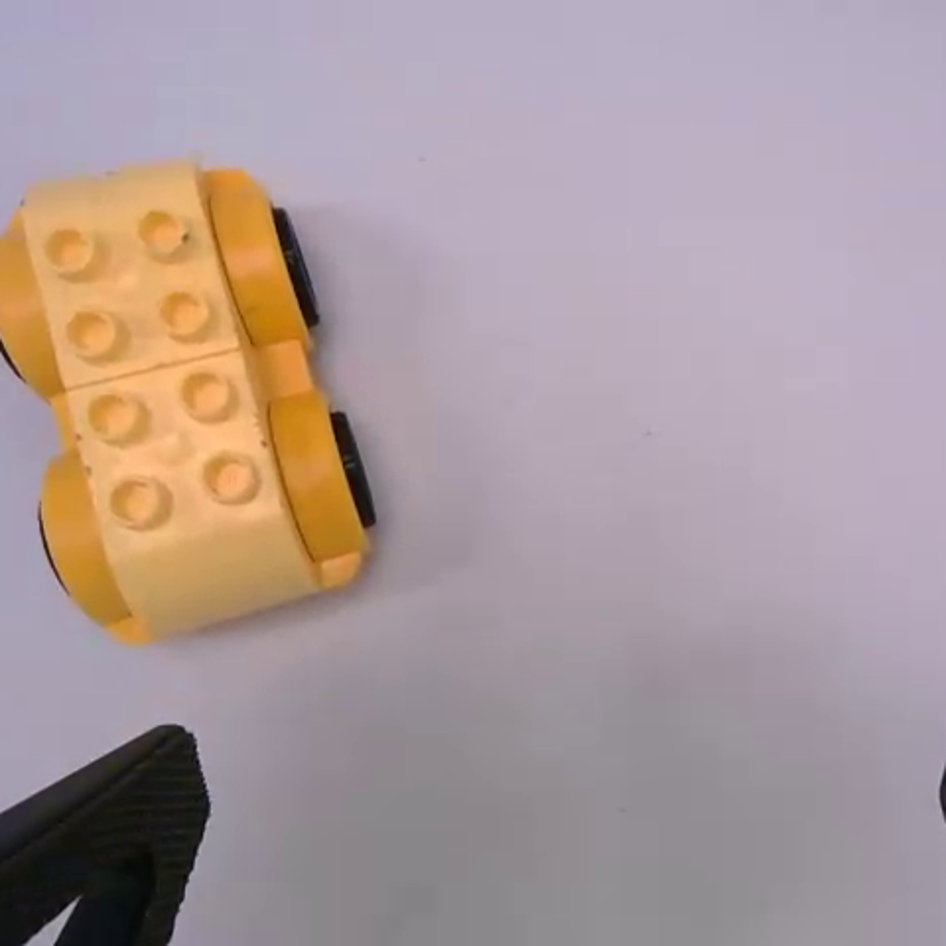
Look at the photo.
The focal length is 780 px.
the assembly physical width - 51 mm
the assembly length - 88 mm
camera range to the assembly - 137 mm
